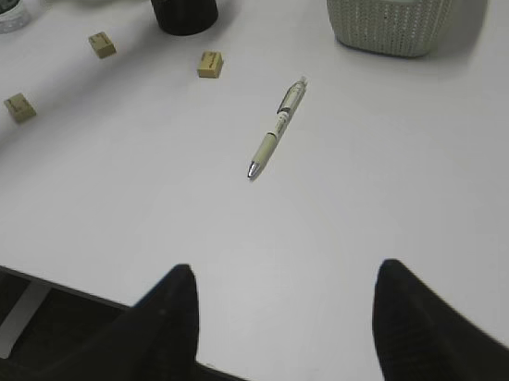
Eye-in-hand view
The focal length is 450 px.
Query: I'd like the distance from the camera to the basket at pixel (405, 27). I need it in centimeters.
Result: I'd estimate 46.3 cm.
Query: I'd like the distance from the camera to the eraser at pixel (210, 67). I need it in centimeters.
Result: I'd estimate 50.2 cm.
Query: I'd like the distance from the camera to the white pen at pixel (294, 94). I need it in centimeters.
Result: I'd estimate 47.8 cm.
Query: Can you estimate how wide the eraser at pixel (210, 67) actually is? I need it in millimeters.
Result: About 25 mm.
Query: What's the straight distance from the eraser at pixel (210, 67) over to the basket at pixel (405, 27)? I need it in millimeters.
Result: Around 211 mm, point to point.
